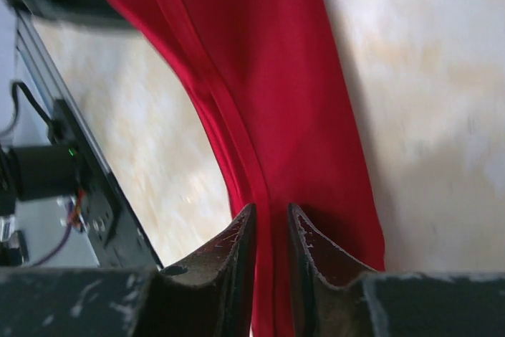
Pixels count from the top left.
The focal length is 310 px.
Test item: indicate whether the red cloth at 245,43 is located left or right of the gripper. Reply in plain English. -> That's left.
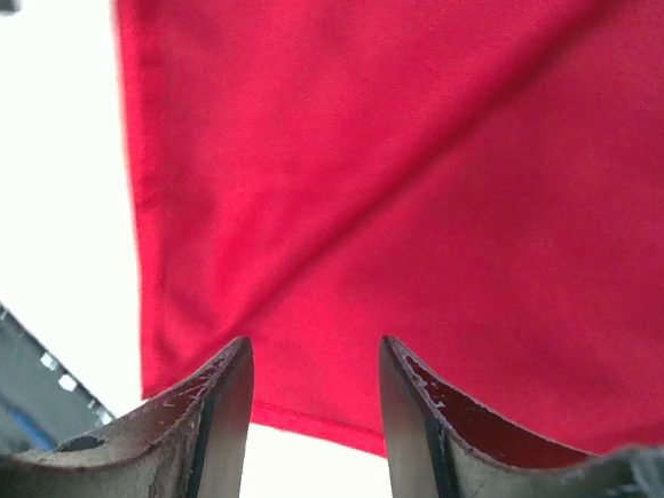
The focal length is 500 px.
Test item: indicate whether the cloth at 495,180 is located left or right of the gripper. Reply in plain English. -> That's right.
